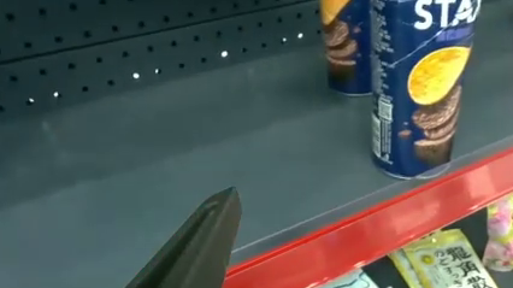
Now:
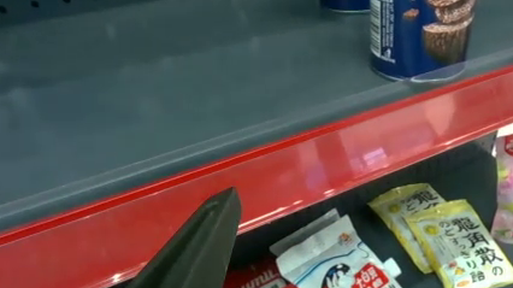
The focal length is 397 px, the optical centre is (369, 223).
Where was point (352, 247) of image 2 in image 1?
[354, 277]
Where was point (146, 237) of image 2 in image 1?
out of view
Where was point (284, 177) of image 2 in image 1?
[304, 265]
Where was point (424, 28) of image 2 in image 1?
[415, 143]
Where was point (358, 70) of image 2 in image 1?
[362, 164]
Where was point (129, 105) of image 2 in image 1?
[176, 197]
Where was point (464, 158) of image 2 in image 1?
hidden
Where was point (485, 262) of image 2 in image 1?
out of view
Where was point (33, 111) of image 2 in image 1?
[98, 202]
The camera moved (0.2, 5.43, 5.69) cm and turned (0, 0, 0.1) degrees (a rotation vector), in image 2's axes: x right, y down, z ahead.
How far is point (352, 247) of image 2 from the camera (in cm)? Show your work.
Match in image 1: (354, 277)
Lens distortion: small
Corrected for the turn = (354, 277) rotated by (0, 0, -0.1) degrees = (354, 277)
Shift in y = 277 − 247 = 30 px
Pixels from centre = 277 − 223 = 54 px
Depth = (focal length × move down − pixels from centre × move ahead) ÷ shift = (397 × 5.43 − 54 × 5.69) ÷ 30 = (2155.71 − 307.26) ÷ 30 = 1848.45 ÷ 30 = 61.6 cm
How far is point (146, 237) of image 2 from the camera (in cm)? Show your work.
Match in image 1: out of view, so can't triangulate
Estimated depth ≈ 19.3 cm
